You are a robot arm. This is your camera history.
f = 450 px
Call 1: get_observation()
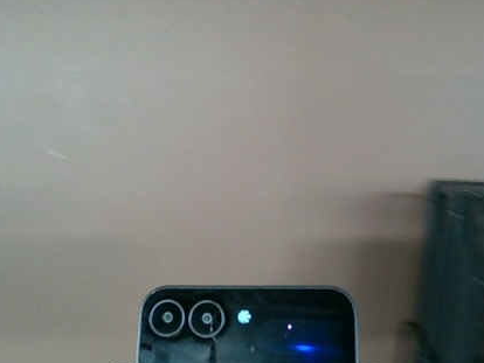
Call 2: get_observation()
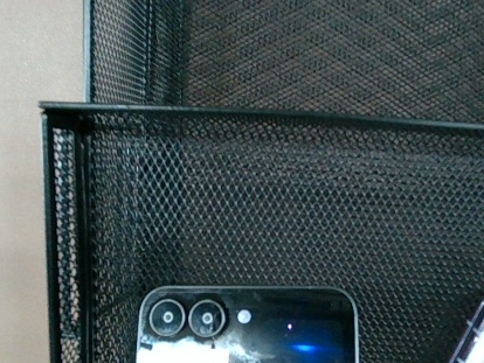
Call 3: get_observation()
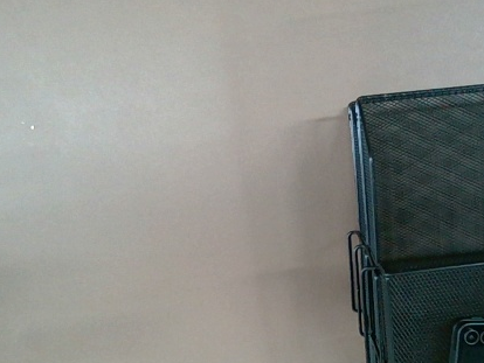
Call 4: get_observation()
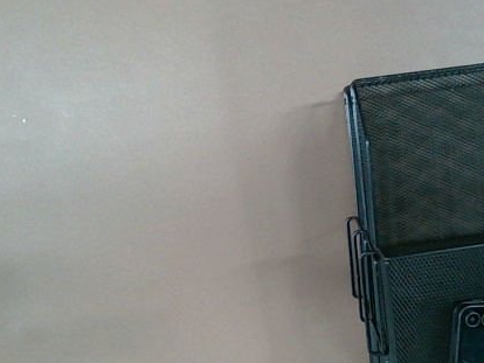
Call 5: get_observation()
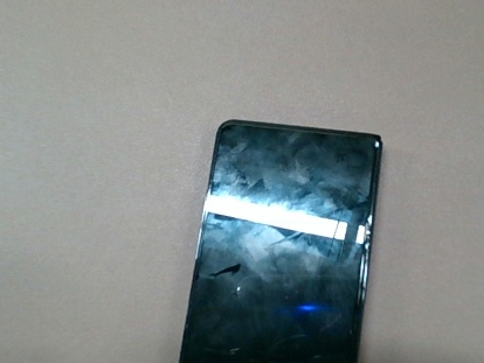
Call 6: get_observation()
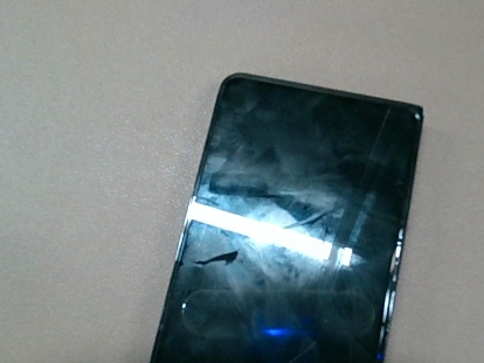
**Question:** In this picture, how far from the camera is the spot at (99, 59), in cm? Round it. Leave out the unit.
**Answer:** 18

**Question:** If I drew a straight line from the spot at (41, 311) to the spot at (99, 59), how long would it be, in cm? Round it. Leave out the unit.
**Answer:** 10

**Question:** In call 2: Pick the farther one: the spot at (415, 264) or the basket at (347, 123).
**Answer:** spot at (415, 264)

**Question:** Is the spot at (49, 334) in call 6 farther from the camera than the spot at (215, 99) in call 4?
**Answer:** No.

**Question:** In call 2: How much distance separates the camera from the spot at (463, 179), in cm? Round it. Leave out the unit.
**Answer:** 29

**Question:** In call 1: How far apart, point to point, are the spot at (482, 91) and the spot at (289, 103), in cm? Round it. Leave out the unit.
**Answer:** 17

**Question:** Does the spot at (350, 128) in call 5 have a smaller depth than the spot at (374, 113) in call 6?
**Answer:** No.

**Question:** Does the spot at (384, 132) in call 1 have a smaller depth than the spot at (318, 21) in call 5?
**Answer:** No.

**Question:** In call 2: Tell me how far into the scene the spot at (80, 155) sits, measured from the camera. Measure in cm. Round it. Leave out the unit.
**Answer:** 18

